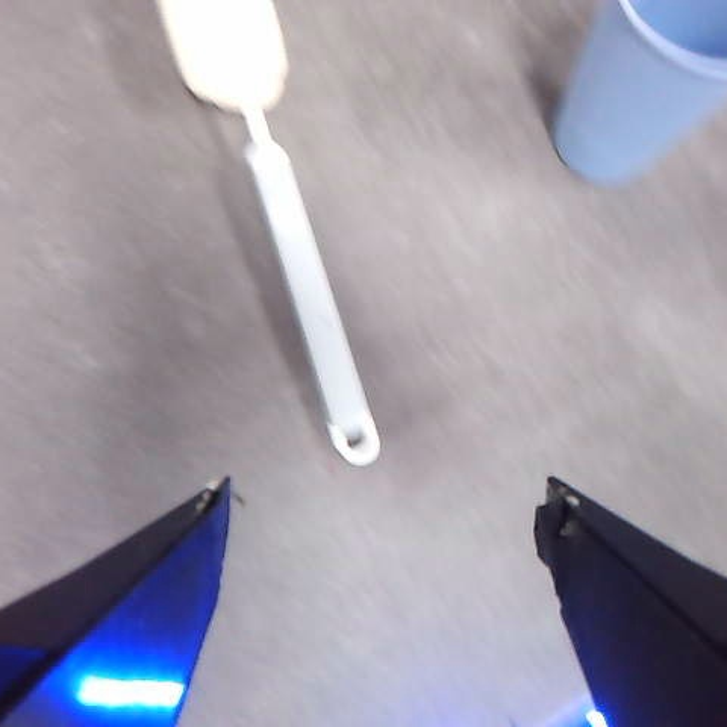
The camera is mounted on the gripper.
Question: In a left-right flipped copy of this picture, which side would the handle be on relative to the cup, left or right?
Answer: right

Question: If the image were rotated 180 degrees, which side of the handle would the cup be on, right or left?
Answer: left

